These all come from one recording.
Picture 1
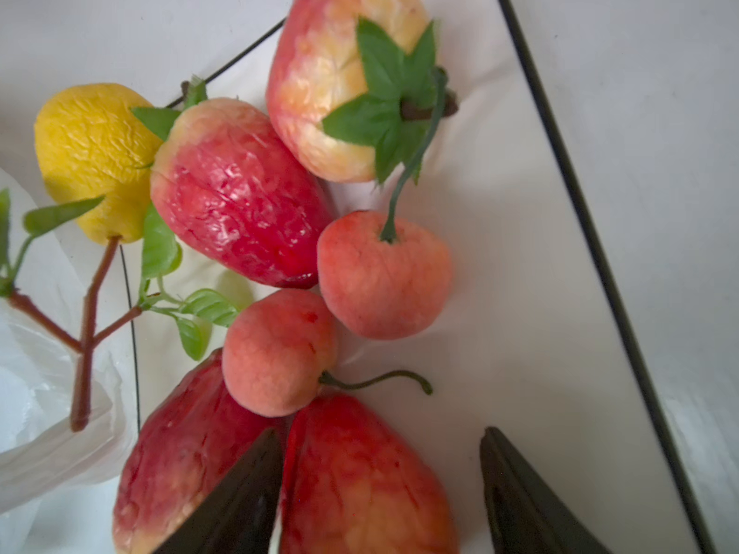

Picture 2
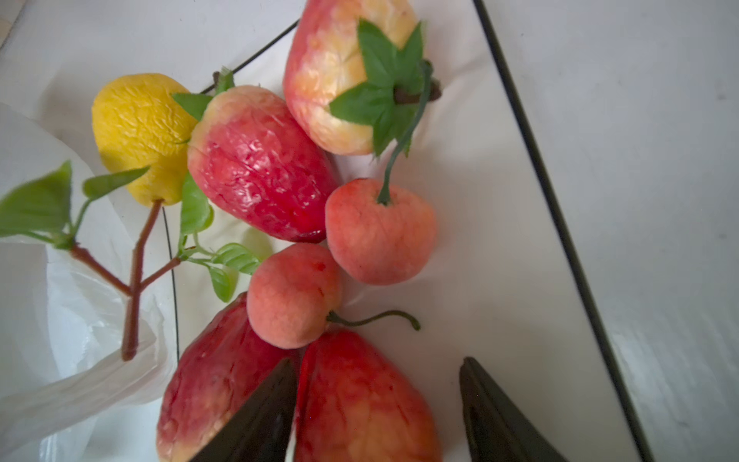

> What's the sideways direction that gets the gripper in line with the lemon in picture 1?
left
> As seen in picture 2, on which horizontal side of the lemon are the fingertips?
right
